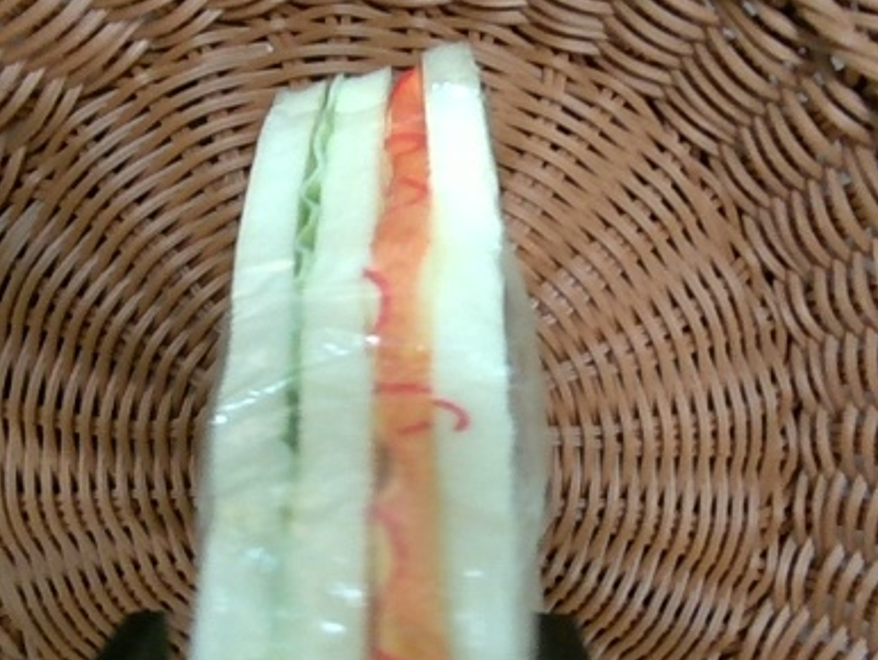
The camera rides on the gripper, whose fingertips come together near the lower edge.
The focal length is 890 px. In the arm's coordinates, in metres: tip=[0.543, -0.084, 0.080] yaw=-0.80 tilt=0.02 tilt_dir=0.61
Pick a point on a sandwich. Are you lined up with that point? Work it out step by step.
Sandwich: pixel (365, 490)
Going straight down, the gripper lands at: (357, 647)
Gap right in the image ≈ 0.004 m
Gap up in the image ≈ 0.037 m
Image right, in the arm's axes = (cos(yaw), sin(yaw)) = (cos(-0.80), sin(-0.80)) = (0.697, -0.717)
Image up, in the arm's axes = (-sin(yaw), cos(yaw)) = (0.717, 0.697)
Move = gap right · image right + gap up · image up = 0.004 · (0.697, -0.717) + 0.037 · (0.717, 0.697) = (0.029, 0.023) m
Goal = tip + move = (0.543, -0.084) + (0.029, 0.023) = (0.572, -0.061) m
Distance to move = √(0.029² + 0.023²) = 0.037 m
Lined up (within 0.02 m)? 0.037 ≥ 0.02, so no
